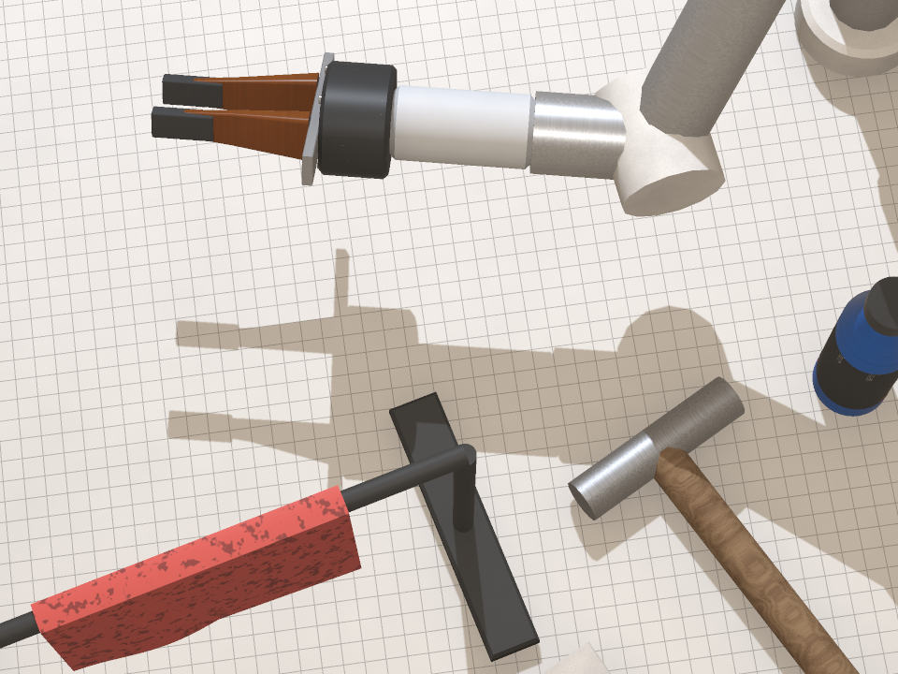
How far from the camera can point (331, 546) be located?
1.18 metres

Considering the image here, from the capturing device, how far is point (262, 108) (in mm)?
1279

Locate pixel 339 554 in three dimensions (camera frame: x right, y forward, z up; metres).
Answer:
(-0.059, 1.198, -0.116)

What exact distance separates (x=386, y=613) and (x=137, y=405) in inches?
7.67

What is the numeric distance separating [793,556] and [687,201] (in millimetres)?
219

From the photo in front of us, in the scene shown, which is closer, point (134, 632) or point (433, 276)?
point (134, 632)

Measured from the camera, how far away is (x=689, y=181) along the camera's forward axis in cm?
123.7

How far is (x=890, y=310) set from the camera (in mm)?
1206

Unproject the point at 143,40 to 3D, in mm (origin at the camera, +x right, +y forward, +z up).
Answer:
(-192, 1411, 186)

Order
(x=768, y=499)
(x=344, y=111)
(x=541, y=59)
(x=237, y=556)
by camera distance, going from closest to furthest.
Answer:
(x=237, y=556) → (x=344, y=111) → (x=768, y=499) → (x=541, y=59)

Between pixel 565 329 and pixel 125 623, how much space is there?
34.0cm

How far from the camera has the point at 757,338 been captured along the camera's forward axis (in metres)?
1.35

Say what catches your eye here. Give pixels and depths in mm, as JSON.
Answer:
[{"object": "hammer", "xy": [710, 517], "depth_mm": 1290}]

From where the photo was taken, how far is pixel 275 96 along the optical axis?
1.27 m

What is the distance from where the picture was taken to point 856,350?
1.24 m

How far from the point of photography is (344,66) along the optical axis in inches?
49.34

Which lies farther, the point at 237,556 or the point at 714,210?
the point at 714,210

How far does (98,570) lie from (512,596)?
0.24 m
